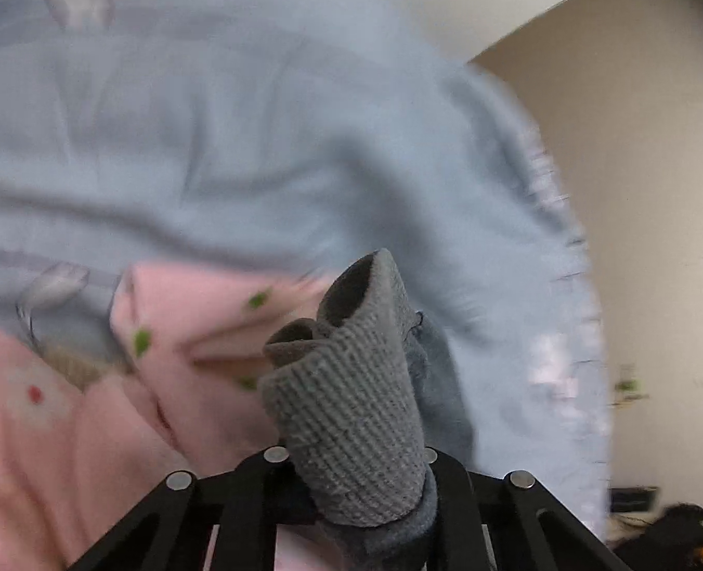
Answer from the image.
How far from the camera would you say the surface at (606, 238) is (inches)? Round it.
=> The depth is 56 in.
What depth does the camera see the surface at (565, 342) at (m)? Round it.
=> The camera is 0.56 m from the surface at (565, 342).
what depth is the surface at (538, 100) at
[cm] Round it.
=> The depth is 170 cm.
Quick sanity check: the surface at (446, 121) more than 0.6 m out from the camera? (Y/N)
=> N
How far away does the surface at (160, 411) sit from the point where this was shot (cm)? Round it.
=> Around 12 cm.
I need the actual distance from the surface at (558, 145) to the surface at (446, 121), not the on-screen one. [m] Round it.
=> Somewhere around 2.00 m.
